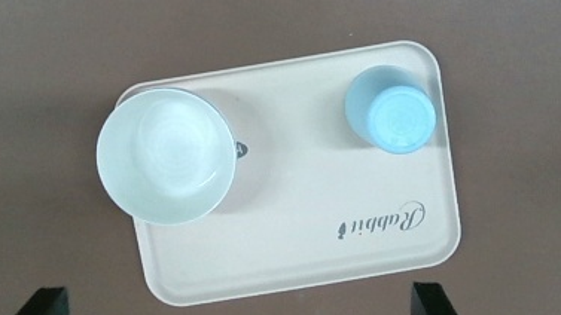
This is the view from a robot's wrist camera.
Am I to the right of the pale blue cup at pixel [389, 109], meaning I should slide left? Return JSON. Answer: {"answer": false}
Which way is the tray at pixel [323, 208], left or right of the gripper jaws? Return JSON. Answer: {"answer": "right"}
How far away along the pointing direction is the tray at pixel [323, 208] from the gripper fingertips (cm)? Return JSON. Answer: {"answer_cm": 38.4}
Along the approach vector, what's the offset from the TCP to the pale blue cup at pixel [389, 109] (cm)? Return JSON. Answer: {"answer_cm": 29.3}
